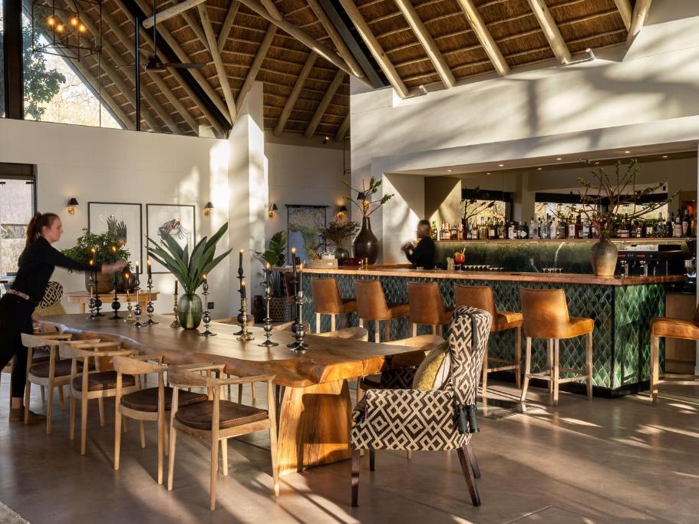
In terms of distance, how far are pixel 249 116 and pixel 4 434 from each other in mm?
9361

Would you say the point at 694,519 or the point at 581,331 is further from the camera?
the point at 581,331

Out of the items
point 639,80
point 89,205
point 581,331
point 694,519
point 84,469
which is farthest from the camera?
point 89,205

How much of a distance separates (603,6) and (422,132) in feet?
10.4

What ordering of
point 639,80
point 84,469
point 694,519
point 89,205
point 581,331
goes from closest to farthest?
point 694,519 < point 84,469 < point 581,331 < point 639,80 < point 89,205

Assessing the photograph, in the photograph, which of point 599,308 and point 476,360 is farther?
point 599,308

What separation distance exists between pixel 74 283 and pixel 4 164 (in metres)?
2.22

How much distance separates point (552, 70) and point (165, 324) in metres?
5.70

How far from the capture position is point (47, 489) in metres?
4.32

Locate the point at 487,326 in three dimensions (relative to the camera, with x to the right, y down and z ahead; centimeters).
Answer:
(78, 36, 413)

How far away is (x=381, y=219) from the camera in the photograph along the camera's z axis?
36.8ft

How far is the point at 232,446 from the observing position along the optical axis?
528 cm

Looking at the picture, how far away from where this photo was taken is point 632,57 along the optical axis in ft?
27.0

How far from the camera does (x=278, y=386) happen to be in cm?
523

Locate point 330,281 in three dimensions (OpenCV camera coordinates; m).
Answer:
(-0.23, 0.23, 8.59)

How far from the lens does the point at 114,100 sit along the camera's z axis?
42.3 ft

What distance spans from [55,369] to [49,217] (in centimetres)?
122

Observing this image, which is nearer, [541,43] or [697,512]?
[697,512]

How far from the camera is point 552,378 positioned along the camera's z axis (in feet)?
21.1

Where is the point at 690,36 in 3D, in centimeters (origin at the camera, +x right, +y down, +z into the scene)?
(360, -238, 771)

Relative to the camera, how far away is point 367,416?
13.2 feet

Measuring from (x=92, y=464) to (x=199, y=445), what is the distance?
30.3 inches

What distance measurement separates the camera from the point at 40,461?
489 centimetres
